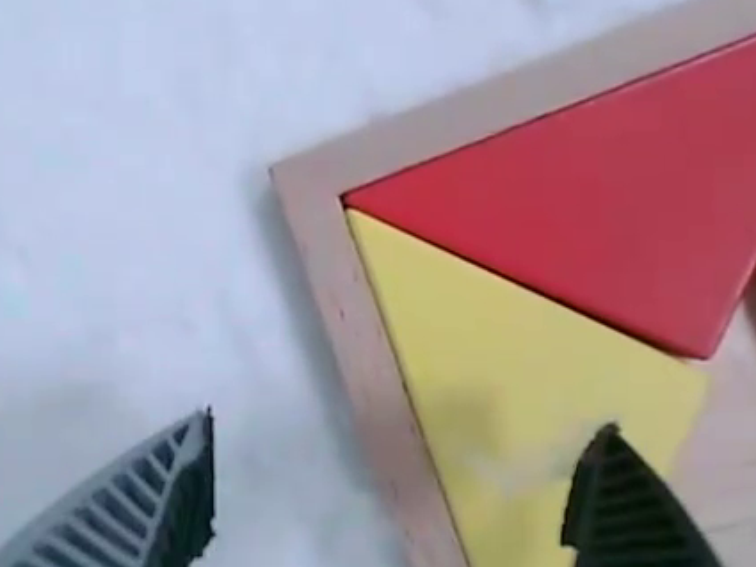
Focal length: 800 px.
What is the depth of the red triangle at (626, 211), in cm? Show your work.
True size: about 4.5 cm
Endpoints: (584, 102), (683, 355)
Size in pixels = sqrt((683 - 584)^2 + (355 - 102)^2) = 272 px
Distance from the camera = focal length * true size / size in pixels = 800 * 4.5 / 272 = 13.2 cm
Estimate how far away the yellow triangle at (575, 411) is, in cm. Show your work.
True size: about 4.7 cm
Endpoints: (433, 462), (699, 368)
Size in pixels = sqrt((699 - 433)^2 + (462 - 368)^2) = 282 px
Distance from the camera = focal length * true size / size in pixels = 800 * 4.7 / 282 = 13.3 cm
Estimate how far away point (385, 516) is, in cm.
14.7
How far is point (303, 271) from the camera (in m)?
0.150
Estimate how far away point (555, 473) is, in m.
0.136
